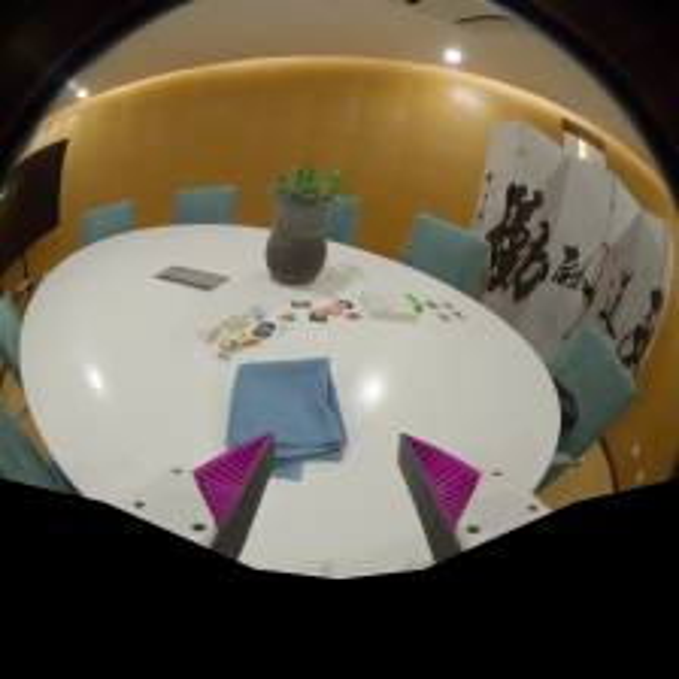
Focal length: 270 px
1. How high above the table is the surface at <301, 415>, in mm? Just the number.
27
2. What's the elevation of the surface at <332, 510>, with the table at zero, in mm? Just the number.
0
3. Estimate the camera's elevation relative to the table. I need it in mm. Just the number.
386
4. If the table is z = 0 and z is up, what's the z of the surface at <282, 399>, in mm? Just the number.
35
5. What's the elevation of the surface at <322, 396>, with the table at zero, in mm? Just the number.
48
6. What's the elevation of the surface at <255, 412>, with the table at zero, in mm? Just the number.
32
